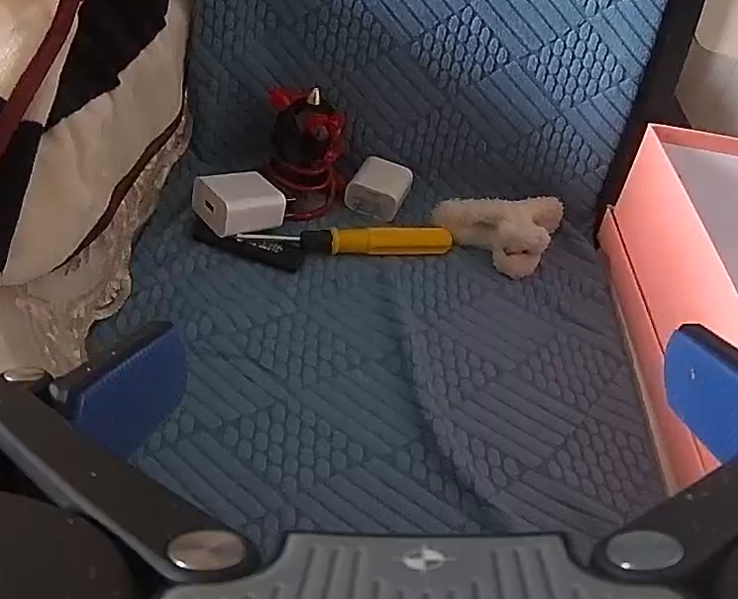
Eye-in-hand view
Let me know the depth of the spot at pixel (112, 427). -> ~0.108m
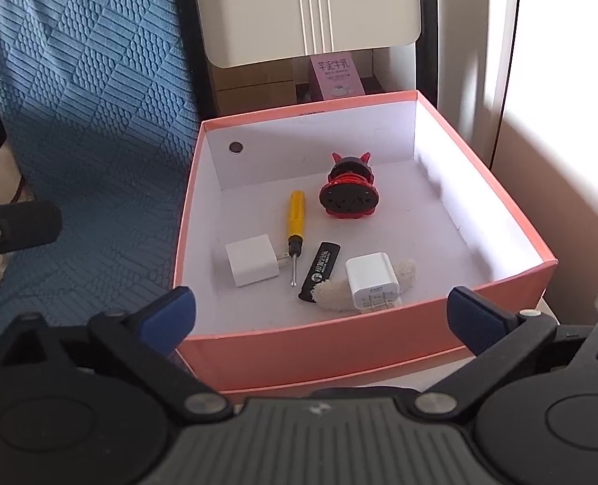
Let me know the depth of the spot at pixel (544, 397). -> ~0.053m
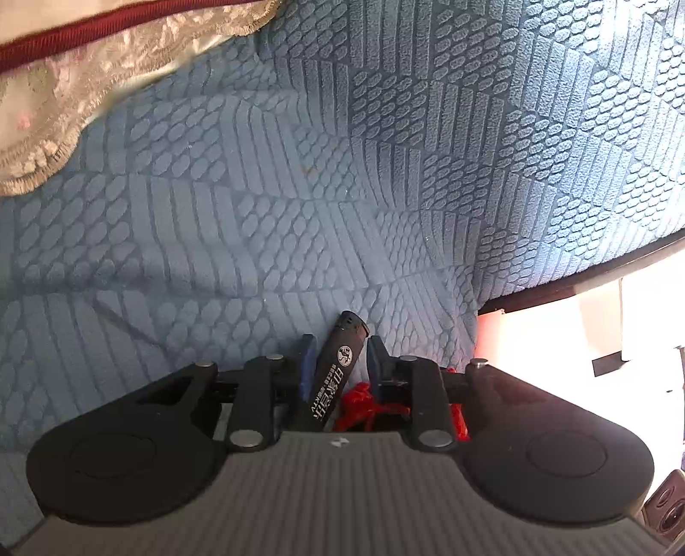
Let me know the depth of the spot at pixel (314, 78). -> ~0.212m
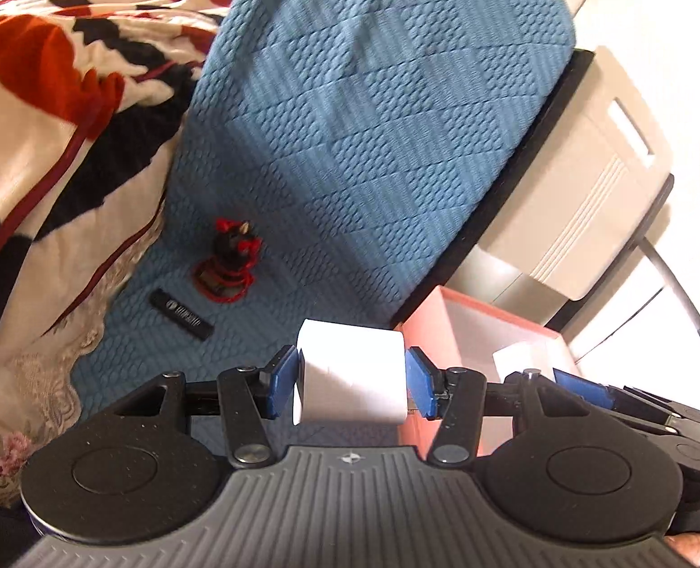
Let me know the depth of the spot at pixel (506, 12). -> ~0.242m
